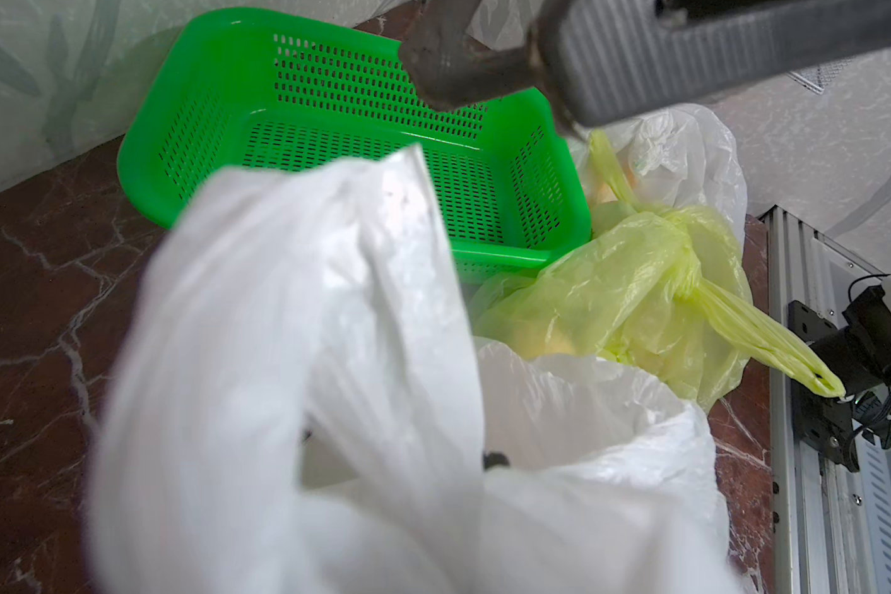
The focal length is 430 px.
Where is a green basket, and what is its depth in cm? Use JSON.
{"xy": [279, 91], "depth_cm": 47.2}
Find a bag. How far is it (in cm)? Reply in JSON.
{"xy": [645, 299], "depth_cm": 34.1}
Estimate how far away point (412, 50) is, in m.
0.10
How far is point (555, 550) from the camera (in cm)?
8.2
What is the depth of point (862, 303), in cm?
44.6
